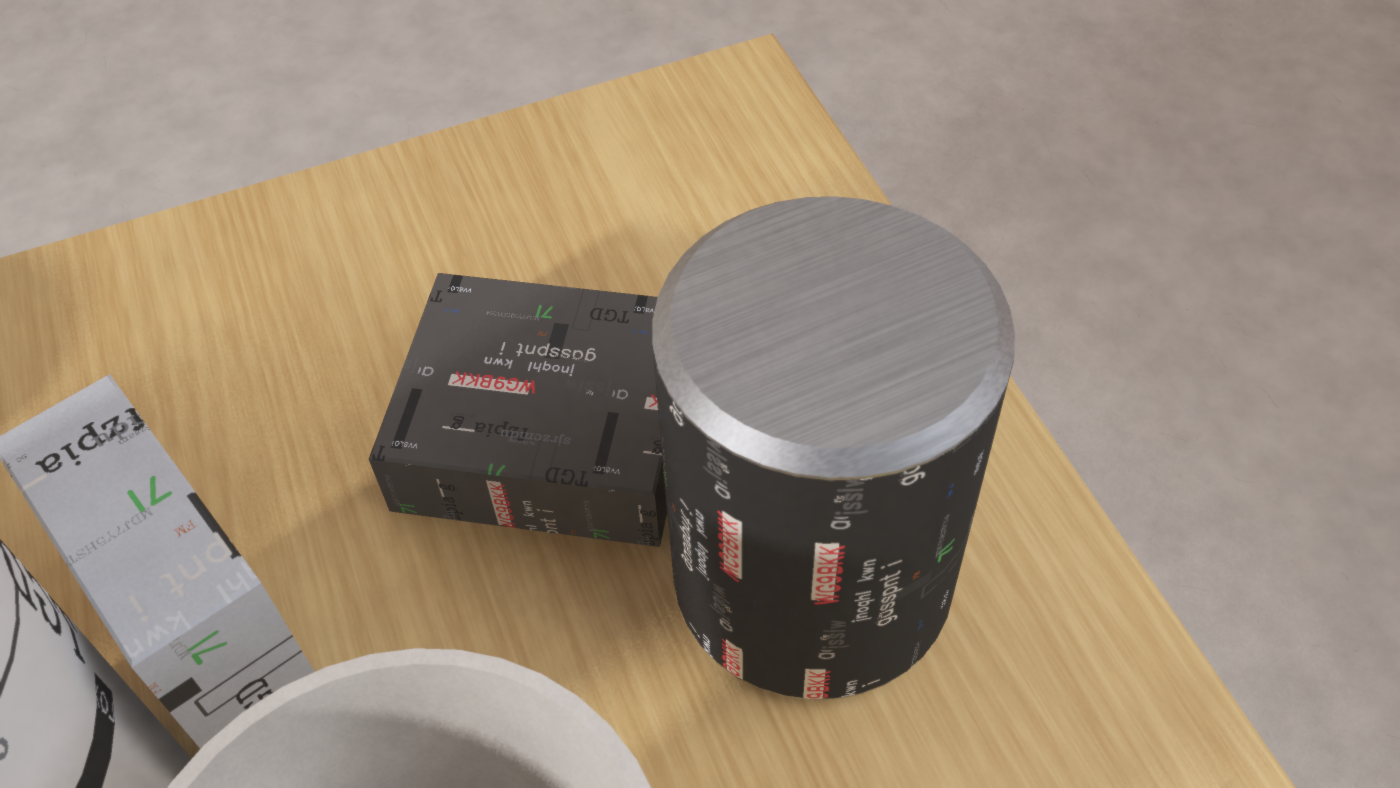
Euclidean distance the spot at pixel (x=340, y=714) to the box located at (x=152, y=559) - 6 cm
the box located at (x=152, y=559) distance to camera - 27 cm
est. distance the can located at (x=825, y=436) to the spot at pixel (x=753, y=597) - 6 cm
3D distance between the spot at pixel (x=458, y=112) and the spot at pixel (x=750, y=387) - 150 cm
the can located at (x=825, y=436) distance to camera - 26 cm
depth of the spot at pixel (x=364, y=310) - 42 cm
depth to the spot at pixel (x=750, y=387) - 26 cm
